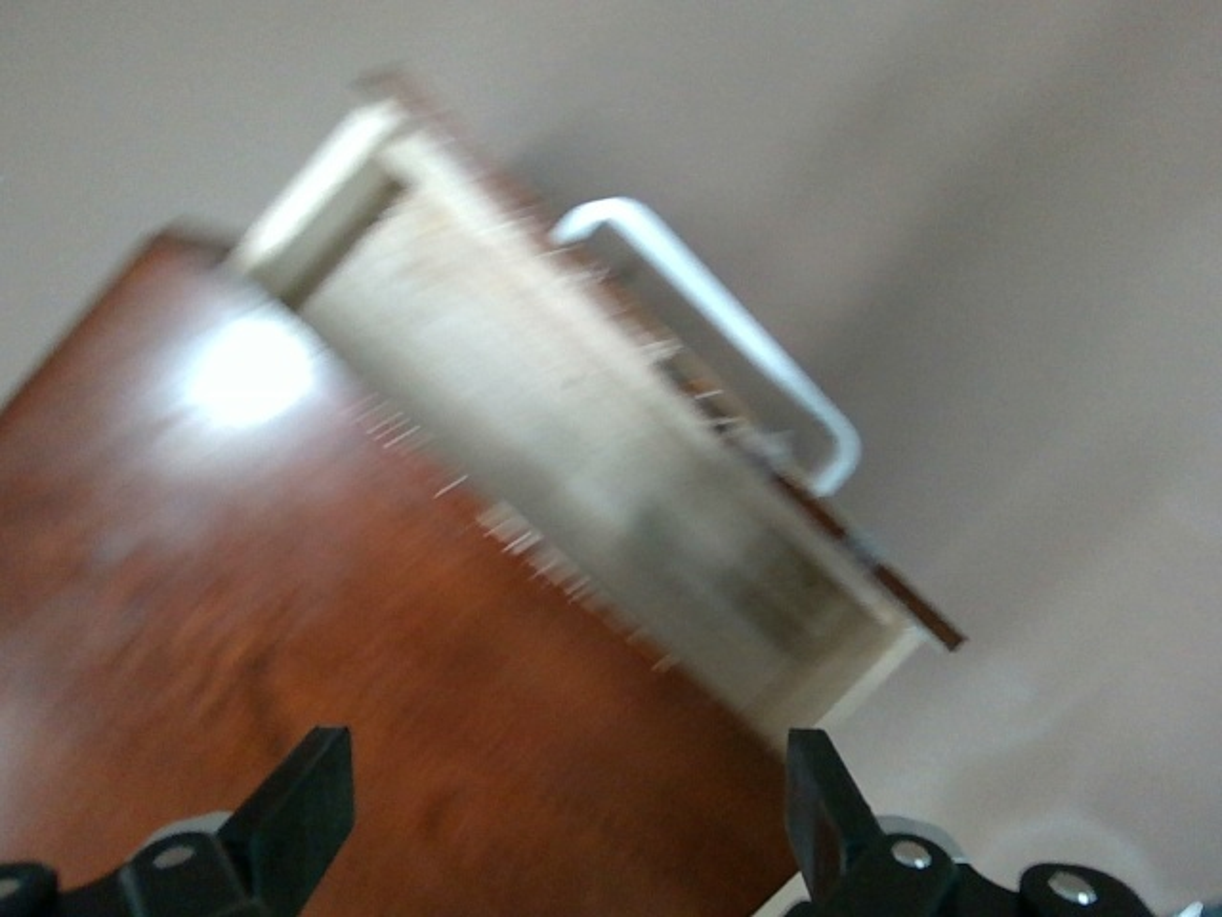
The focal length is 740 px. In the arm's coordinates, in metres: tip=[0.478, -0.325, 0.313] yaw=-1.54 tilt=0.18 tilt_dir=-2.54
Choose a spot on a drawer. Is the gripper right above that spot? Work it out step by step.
Drawer: pixel (573, 440)
Spot straight below the gripper: (559, 564)
Error right in the picture ~ 0.009 m
Error up in the picture ~ 0.032 m
Picture right, in the arm's axes = (cos(yaw), sin(yaw)) = (cos(-1.54), sin(-1.54)) = (0.031, -1.000)
Picture up, in the arm's axes = (-sin(yaw), cos(yaw)) = (1.000, 0.031)
Move = error right * picture right + error up * picture up = 0.009 * (0.031, -1.000) + 0.032 * (1.000, 0.031) = (0.032, -0.008) m
New position = tip + move = (0.478, -0.325) + (0.032, -0.008) = (0.510, -0.333) m
Length of the move = sqrt(0.032**2 + (-0.008)**2) = 0.033 m
Lined up (within 0.02 m)? 0.033 >= 0.02, so no
